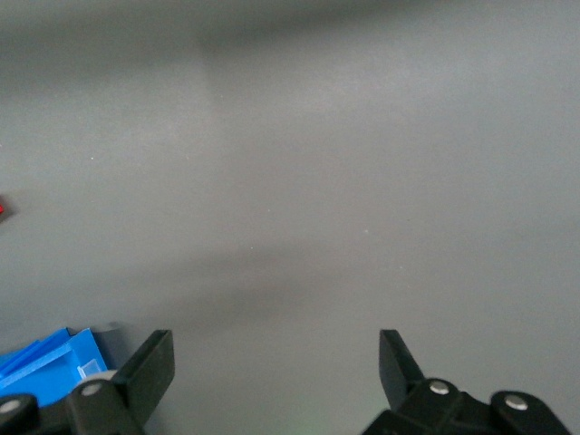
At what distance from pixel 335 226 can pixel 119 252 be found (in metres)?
0.367

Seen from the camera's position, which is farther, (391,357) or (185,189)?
(185,189)

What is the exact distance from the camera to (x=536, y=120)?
528 mm

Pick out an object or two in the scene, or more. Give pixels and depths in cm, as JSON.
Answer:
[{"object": "red cube", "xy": [1, 208], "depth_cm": 57.7}]

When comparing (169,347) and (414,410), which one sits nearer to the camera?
(414,410)

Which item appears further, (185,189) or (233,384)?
(233,384)

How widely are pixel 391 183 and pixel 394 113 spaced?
0.349ft

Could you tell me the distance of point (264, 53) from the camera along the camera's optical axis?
518 mm

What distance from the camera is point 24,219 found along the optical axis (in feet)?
1.912

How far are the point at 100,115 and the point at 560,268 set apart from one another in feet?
2.574

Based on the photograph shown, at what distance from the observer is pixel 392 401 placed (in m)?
0.127

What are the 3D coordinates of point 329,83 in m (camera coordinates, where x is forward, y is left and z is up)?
(0.524, -0.056, 0.203)

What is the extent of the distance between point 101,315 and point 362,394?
49.1 centimetres

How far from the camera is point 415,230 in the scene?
0.569m

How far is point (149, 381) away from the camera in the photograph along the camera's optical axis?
0.126 meters

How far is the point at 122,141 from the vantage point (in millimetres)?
551

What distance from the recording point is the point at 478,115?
0.528 m

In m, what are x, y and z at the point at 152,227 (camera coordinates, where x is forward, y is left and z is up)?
(0.579, 0.231, -0.013)
